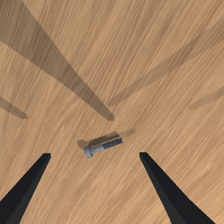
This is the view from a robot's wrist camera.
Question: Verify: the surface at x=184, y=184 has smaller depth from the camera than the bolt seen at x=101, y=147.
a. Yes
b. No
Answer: b

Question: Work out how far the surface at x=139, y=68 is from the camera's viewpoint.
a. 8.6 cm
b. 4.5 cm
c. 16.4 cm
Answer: c

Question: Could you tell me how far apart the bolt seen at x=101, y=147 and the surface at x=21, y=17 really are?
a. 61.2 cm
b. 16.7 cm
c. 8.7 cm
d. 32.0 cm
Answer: b

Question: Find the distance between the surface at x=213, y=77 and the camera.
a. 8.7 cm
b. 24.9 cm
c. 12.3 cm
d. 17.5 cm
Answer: d

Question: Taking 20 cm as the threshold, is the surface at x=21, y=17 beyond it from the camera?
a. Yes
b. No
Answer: b

